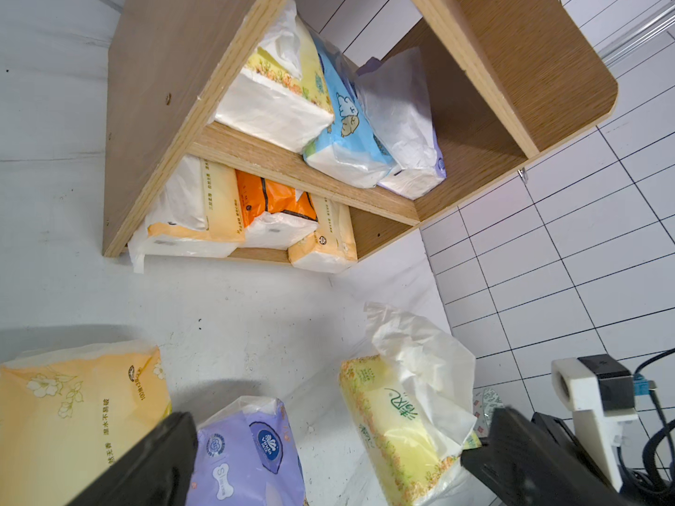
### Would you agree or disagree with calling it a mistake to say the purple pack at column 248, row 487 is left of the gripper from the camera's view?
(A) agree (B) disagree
B

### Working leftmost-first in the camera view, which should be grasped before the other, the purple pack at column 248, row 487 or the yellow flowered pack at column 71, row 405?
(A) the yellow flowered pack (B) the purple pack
A

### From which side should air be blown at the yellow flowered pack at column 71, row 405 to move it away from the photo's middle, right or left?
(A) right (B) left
A

